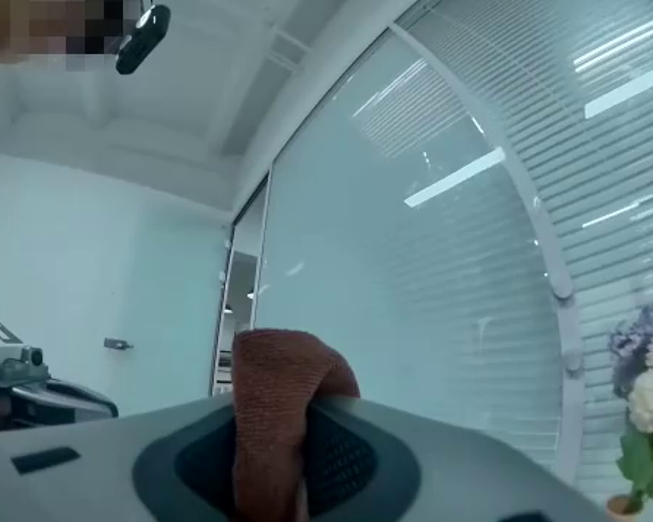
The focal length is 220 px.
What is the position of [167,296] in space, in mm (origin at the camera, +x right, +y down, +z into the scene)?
(-1320, 285, 1524)

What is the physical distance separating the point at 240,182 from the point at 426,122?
210.9cm

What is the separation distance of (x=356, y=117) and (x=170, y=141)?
2.383 m

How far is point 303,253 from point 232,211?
1714 mm

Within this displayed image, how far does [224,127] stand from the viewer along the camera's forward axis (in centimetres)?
208.7

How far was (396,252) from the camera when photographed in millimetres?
523

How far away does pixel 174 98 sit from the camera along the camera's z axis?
1715mm

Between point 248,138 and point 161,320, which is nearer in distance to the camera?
point 161,320

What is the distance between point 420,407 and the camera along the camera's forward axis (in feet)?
1.192

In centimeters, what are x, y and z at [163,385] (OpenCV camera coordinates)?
(-124.6, 98.4, 126.4)

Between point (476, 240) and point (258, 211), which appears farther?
point (258, 211)

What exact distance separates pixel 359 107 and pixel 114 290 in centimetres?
203.4

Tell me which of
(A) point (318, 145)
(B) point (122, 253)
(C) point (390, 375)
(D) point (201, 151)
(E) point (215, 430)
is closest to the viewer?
(E) point (215, 430)

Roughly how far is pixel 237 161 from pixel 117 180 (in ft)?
4.682

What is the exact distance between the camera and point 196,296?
1697 mm

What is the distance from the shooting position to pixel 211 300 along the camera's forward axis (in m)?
1.778

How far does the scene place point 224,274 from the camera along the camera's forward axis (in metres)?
1.942

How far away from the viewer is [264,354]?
75 mm

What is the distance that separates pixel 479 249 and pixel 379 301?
0.240 meters

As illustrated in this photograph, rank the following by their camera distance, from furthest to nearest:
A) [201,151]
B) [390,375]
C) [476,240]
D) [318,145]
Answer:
1. [201,151]
2. [318,145]
3. [390,375]
4. [476,240]

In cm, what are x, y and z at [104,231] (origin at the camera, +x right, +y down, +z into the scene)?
(-185.7, -29.7, 129.5)

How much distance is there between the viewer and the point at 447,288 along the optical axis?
404 millimetres

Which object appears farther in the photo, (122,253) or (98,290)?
(122,253)
